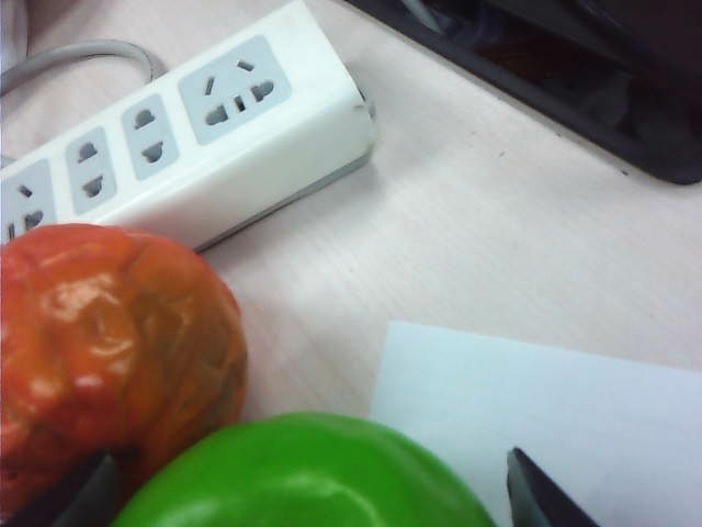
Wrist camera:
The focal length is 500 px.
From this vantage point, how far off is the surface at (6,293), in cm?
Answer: 10.5 centimeters.
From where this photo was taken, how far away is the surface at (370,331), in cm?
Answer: 15.5 centimeters.
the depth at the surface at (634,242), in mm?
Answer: 144 millimeters.
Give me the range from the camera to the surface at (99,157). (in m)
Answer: 0.166 meters.
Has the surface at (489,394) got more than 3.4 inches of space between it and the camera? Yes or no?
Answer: Yes.
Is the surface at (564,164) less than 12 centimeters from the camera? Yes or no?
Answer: No.
